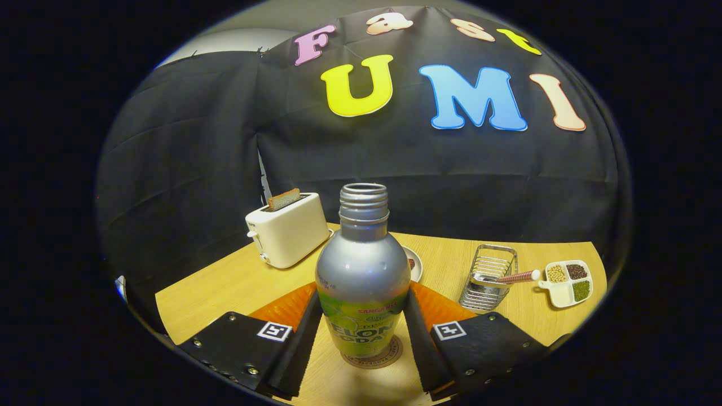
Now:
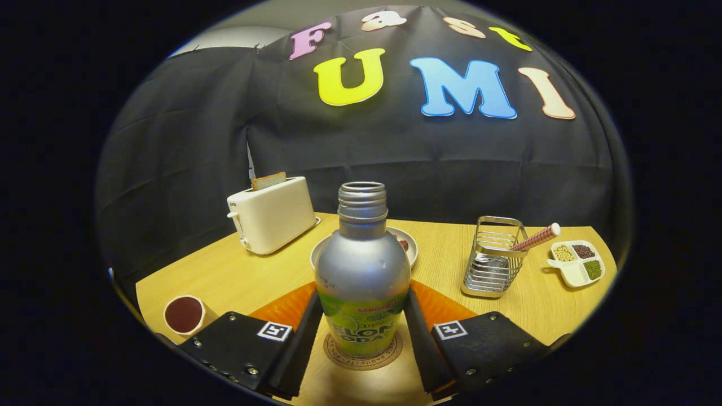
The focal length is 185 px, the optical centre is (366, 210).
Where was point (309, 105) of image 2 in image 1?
[319, 114]
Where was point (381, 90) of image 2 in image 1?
[391, 101]
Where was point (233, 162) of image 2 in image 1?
[245, 171]
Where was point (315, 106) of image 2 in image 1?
[324, 116]
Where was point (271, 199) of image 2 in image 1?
[288, 218]
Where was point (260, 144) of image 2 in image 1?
[271, 153]
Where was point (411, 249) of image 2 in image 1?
[417, 267]
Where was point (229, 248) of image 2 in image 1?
[247, 261]
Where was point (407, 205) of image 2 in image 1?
[415, 219]
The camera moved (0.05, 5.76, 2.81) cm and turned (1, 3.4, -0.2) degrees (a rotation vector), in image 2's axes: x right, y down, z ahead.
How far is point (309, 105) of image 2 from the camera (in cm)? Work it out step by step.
Match in image 1: (319, 114)
Lens distortion: too large to triangulate
Depth by eye ~ 64.1 cm
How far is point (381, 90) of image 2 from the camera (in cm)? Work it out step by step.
Match in image 1: (391, 101)
Lens distortion: too large to triangulate
Depth by eye ~ 51.0 cm
